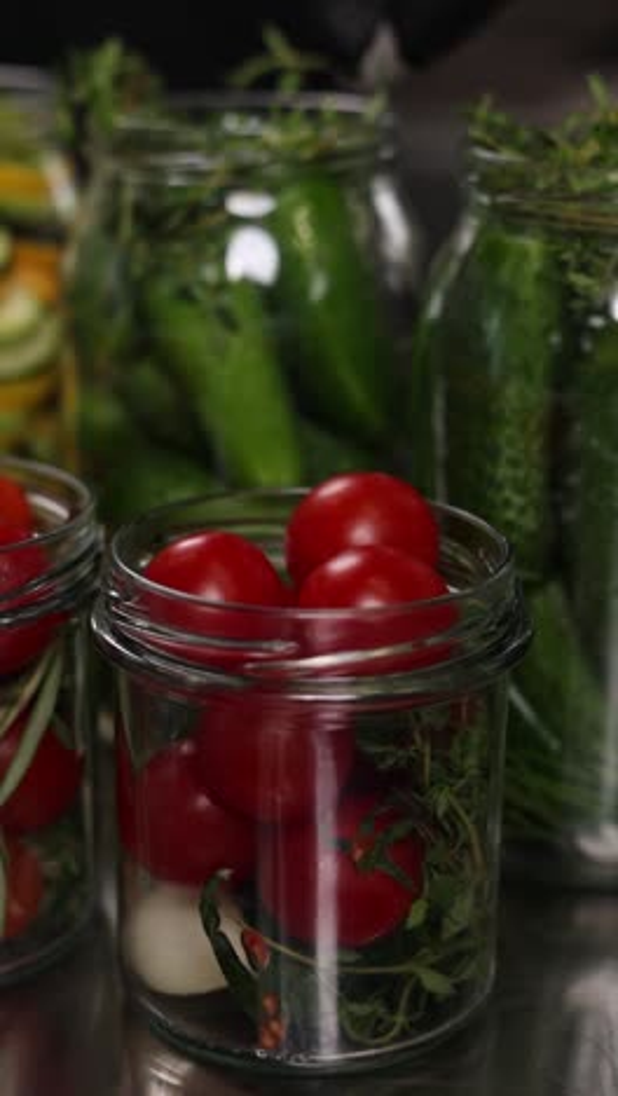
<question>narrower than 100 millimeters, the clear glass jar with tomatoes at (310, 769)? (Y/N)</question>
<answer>Y.</answer>
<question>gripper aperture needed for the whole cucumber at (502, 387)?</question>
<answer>Just about 35 millimeters.</answer>
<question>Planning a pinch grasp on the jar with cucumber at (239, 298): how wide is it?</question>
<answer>108 millimeters</answer>
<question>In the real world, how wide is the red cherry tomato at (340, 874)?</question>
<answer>My estimate is 29 millimeters.</answer>
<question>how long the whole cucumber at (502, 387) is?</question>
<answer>It's 87 millimeters long.</answer>
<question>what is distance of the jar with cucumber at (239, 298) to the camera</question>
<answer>Close to 770 millimeters.</answer>
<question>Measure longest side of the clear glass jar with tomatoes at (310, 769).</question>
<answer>I'd guess 128 millimeters.</answer>
